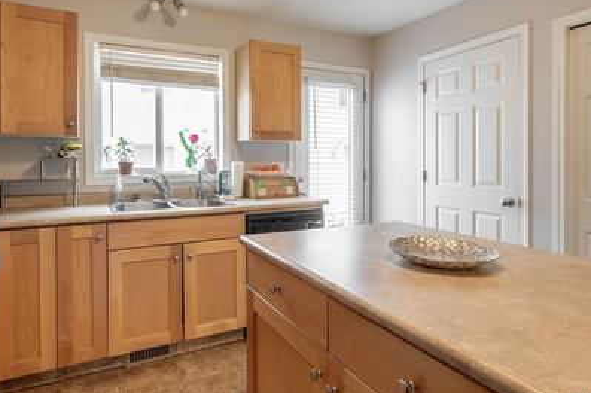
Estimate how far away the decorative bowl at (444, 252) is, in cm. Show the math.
Edge pixels: (390, 248), (500, 255)
Physical size: about 34.4 cm
Size in the image = sqrt((500 - 390)^2 + (255 - 248)^2) = 110 px
Focal length: about 380 px
Depth = focal length * physical size / size in the image = 380 * 34.4 / 110 = 118.8 cm
